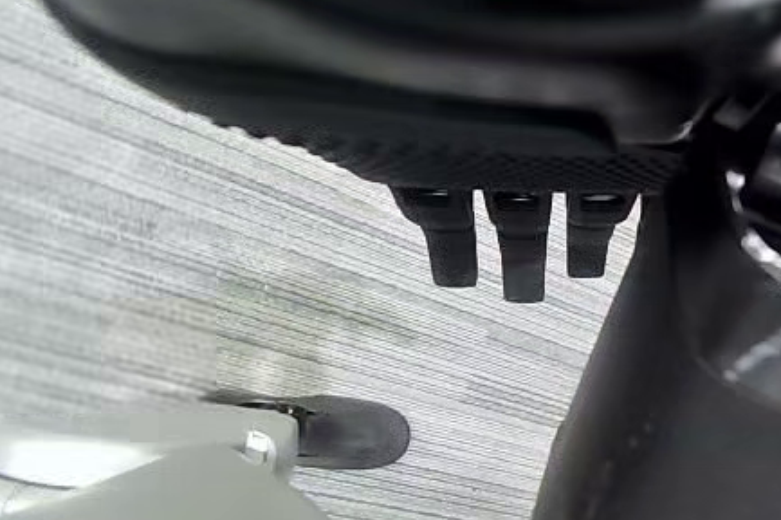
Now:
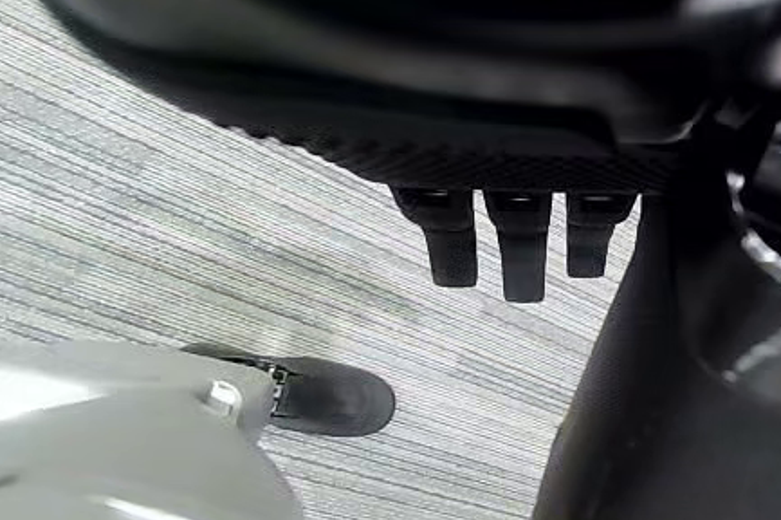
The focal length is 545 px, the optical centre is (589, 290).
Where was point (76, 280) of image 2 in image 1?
[96, 338]
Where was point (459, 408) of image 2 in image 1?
[471, 434]
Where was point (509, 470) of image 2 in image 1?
[524, 490]
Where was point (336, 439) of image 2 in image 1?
[355, 472]
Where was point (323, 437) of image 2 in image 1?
[343, 472]
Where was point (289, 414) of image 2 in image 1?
[310, 452]
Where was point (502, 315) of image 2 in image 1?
[508, 339]
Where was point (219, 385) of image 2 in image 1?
[252, 435]
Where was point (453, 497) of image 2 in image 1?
out of view
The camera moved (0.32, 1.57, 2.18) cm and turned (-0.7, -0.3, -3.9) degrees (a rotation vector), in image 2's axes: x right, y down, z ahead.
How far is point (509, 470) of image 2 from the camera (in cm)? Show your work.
In image 1: (524, 490)
Lens distortion: small
With the camera's turn undone = (524, 490) rotated by (0.7, 0.3, 3.9) degrees = (514, 478)
Parallax in y = 478 - 470 = 8 px, too small to triangulate
Depth by eye ~ 66.0 cm
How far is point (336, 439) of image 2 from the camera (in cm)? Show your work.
In image 1: (355, 472)
Lens distortion: small
With the camera's turn undone = (355, 472) rotated by (0.7, 0.3, 3.9) degrees = (348, 448)
Parallax in x = 348 - 336 = 12 px
Pixels from centre = 348 - 589 = -241 px
Depth = (focal length * move right - pixels from centre * move ahead) / parallax = (545 * 0.32 - (-241) * 2.18) / 12 = (174.4 - (-525.38)) / 12 = 699.78 / 12 = 58.3 cm
